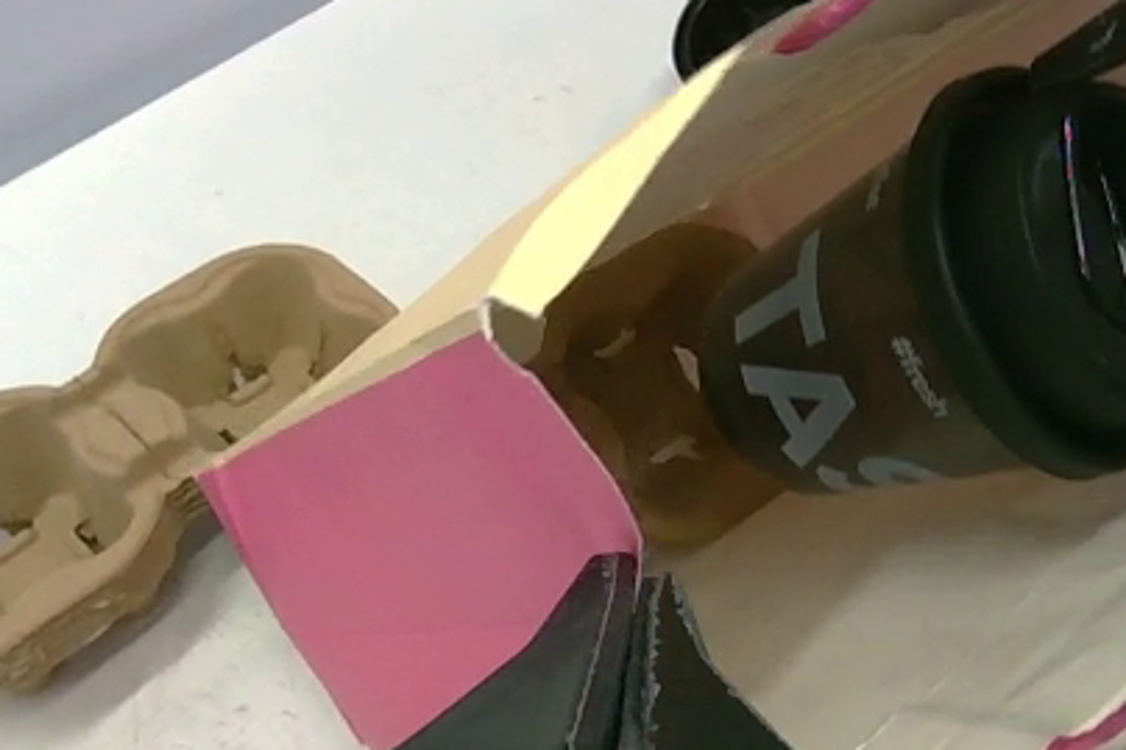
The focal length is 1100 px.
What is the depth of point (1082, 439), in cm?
22.3
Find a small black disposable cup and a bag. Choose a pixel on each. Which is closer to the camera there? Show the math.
Small black disposable cup: pixel (990, 310), depth: about 21.2 cm
Bag: pixel (921, 631), depth: about 25.5 cm
Compare the depths: 21.2 < 25.5
Closer: small black disposable cup
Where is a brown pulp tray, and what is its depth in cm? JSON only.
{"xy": [12, 528], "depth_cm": 40.7}
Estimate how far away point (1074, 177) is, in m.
0.216
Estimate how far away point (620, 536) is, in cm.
14.5
